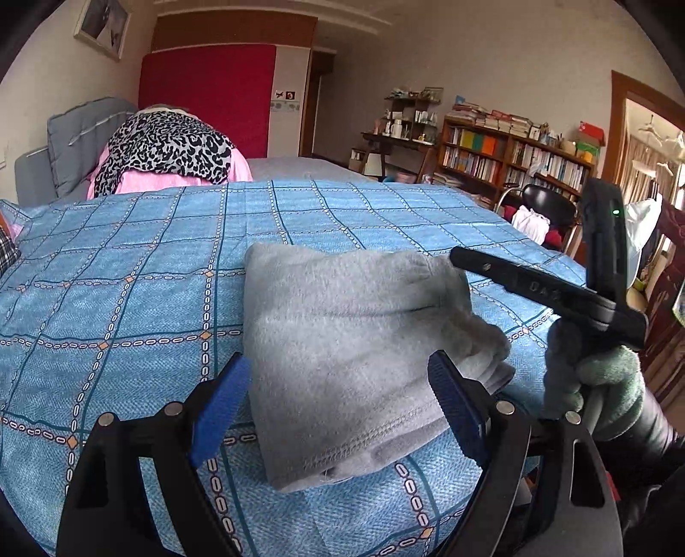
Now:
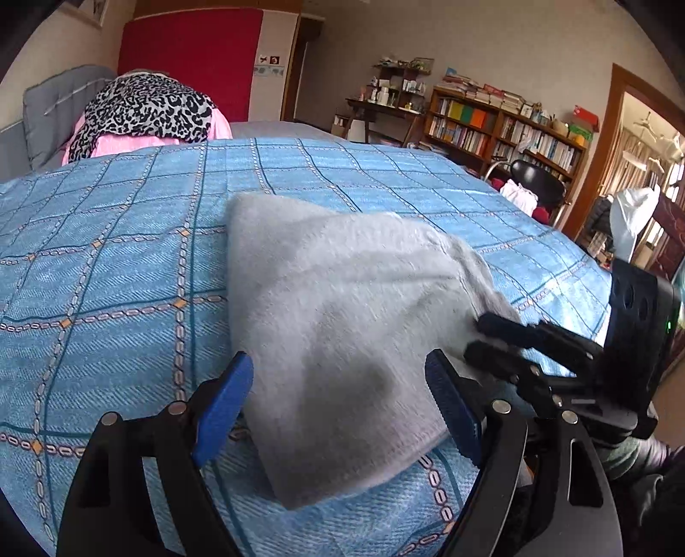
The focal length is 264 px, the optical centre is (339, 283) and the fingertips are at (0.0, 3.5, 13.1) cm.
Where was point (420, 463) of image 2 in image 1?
[397, 471]
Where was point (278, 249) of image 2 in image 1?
[287, 294]
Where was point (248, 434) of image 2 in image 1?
[255, 438]
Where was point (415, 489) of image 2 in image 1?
[391, 494]
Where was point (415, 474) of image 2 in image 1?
[391, 481]
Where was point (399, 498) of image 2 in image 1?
[375, 500]
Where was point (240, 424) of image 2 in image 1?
[250, 431]
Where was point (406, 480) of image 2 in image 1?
[383, 484]
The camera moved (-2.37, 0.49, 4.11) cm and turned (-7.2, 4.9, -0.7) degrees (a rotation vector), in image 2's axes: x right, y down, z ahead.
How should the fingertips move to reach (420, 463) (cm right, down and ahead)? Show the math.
In image 1: (397, 471)
Lens distortion: too large to triangulate
Estimated depth ≈ 13.1 cm
Right of the camera ≈ 5.1 cm
Down from the camera ≈ 11.3 cm
Offset = (right, down, depth) - fingertips = (5.1, 11.3, 13.1) - (0.0, 3.5, 13.1) = (5.1, 7.8, 0.0) cm
Is that point where the fingertips would close? no
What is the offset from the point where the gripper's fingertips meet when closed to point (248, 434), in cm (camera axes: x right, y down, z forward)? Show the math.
In image 1: (255, 438)
Lens distortion: too large to triangulate
Estimated depth ≈ 13.3 cm
Right of the camera ≈ -5.5 cm
Down from the camera ≈ 9.1 cm
Offset = (right, down, depth) - fingertips = (-5.5, 9.1, 13.3) - (0.0, 3.5, 13.1) = (-5.5, 5.6, 0.2) cm
Is that point where the fingertips would close? no
